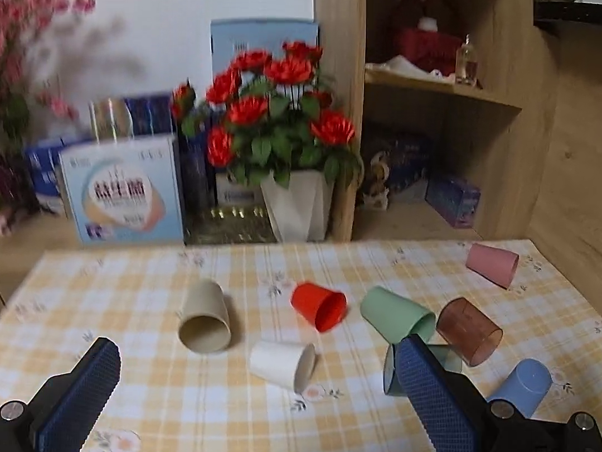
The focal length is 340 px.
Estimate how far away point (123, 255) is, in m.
0.693
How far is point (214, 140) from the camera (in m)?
0.616
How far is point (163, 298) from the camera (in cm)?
57.3
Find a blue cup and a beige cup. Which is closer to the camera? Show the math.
Blue cup: pixel (529, 384), depth: about 25.8 cm
Beige cup: pixel (203, 328), depth: about 48.9 cm
Comparison: 25.8 < 48.9
Answer: blue cup
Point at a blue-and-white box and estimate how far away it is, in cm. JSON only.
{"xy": [123, 187], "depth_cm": 73.0}
